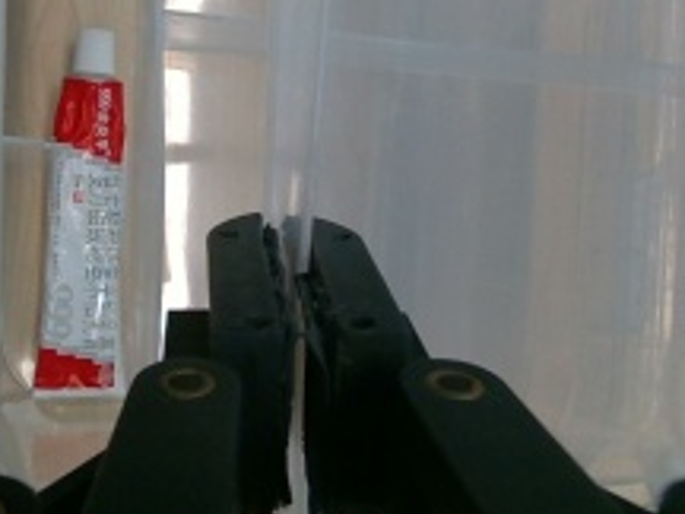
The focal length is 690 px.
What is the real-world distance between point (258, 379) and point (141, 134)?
19.8 centimetres

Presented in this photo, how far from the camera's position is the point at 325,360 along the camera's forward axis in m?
0.08

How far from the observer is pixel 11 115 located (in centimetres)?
23.2

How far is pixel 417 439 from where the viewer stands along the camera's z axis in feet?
0.23

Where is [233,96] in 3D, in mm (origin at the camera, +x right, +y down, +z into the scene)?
(-44, -65, 273)

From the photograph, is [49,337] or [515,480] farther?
[49,337]

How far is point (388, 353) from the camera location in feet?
0.26

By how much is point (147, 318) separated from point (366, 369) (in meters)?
0.20

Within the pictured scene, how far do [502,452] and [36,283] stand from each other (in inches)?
8.36

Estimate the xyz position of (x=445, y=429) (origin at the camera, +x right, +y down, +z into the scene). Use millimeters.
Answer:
(9, 16, 67)

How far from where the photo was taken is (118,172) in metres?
0.24

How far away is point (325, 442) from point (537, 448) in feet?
0.08

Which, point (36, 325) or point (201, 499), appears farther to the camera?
point (36, 325)

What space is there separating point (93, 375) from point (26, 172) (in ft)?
0.26

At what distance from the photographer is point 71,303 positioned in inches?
9.38

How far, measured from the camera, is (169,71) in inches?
10.25

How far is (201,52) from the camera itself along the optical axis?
26.5cm

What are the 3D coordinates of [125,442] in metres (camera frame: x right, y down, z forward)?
(-0.020, 0.017, 0.061)

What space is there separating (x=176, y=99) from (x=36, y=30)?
0.191 ft

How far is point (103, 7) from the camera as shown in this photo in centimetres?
24.6

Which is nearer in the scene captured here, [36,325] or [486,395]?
[486,395]
